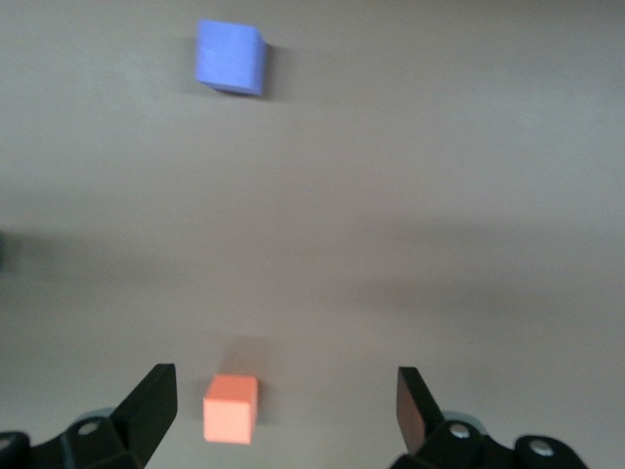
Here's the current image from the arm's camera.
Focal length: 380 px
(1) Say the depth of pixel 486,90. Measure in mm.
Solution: 454 millimetres or so.
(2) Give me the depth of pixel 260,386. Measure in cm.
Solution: I'd estimate 55.6 centimetres.
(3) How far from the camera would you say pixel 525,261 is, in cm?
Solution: It's roughly 50.5 centimetres from the lens.
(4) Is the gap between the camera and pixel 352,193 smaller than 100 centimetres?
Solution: yes
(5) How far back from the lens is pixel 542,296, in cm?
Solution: 51.7 centimetres or so.
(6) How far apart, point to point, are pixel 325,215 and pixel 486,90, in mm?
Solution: roughly 248 millimetres
